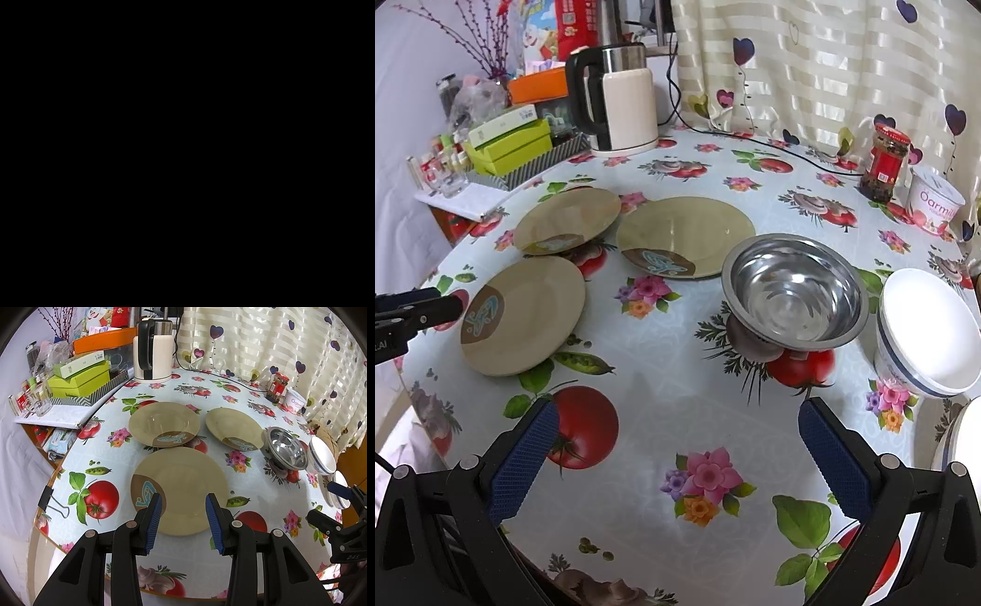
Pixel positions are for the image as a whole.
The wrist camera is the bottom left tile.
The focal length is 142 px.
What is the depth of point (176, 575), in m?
0.144
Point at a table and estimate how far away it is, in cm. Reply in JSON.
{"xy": [257, 495], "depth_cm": 22.3}
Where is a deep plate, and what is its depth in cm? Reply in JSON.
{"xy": [164, 423], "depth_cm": 29.4}
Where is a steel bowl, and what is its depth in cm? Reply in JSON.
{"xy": [287, 451], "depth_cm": 29.3}
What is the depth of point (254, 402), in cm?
43.6
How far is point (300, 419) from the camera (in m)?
0.442
